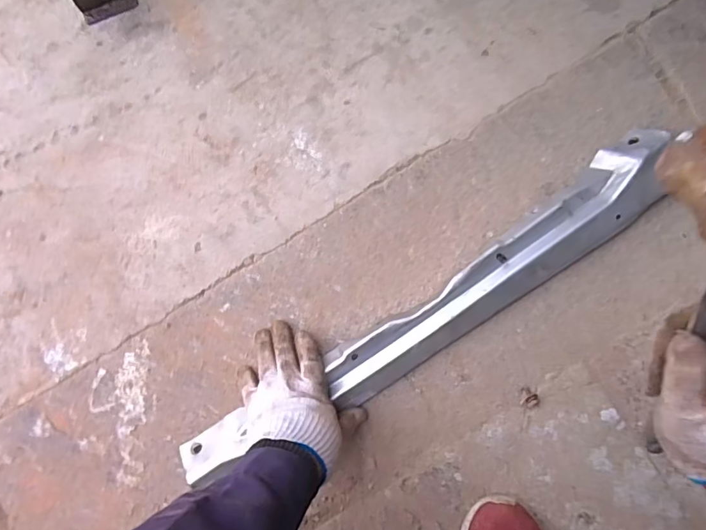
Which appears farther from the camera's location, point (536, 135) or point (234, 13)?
point (234, 13)

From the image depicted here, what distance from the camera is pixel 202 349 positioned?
61.6cm

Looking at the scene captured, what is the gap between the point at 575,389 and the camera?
0.60 m

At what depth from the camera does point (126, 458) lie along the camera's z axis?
61.4 cm

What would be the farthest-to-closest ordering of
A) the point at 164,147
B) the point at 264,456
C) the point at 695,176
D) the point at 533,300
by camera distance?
the point at 164,147 > the point at 533,300 > the point at 264,456 > the point at 695,176

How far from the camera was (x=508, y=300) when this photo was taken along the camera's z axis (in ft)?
1.99

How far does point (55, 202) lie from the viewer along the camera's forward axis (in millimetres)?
694

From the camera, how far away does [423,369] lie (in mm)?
609

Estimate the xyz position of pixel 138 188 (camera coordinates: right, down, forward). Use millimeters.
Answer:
(-299, -108, 678)

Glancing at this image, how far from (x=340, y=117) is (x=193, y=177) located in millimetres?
219

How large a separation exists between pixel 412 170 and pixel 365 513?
0.43m

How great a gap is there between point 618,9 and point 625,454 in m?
0.57

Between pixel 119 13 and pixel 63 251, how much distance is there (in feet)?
1.28

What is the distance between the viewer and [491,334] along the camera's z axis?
61.0cm

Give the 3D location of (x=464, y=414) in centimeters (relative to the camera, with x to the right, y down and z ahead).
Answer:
(13.8, 18.4, 60.1)

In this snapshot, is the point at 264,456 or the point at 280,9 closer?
the point at 264,456

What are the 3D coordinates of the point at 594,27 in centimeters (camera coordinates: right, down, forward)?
(31.6, -31.1, 63.5)

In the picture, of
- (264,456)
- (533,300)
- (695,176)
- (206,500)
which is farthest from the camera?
(533,300)

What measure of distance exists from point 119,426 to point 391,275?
39.5cm

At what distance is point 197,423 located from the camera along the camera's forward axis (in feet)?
2.01

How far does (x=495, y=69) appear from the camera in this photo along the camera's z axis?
2.097 feet

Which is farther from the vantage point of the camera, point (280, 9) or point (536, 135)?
point (280, 9)

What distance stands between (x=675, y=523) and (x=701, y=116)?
0.49 m
